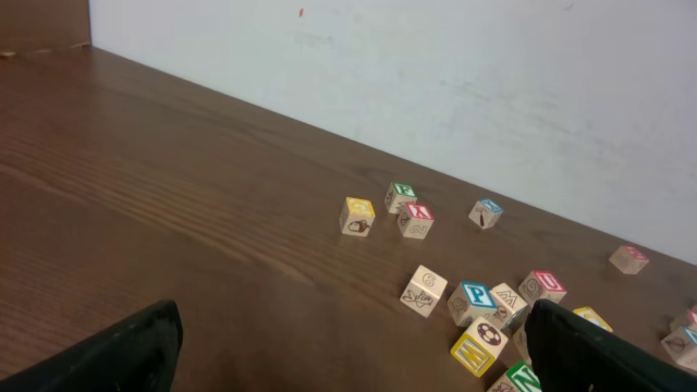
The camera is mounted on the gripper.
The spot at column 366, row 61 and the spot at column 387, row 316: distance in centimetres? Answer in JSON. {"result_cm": 39.3}
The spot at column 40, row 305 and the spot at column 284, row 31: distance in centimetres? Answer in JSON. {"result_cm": 46.8}
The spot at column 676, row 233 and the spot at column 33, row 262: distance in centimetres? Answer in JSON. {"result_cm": 87.2}
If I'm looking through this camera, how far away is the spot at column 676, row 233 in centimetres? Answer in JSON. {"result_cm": 60.8}
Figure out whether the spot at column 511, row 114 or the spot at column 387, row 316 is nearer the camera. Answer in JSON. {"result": "spot at column 387, row 316"}
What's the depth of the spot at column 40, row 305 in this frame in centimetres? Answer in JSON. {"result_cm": 23.2}
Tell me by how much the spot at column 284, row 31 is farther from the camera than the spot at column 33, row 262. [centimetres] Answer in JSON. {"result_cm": 29.4}
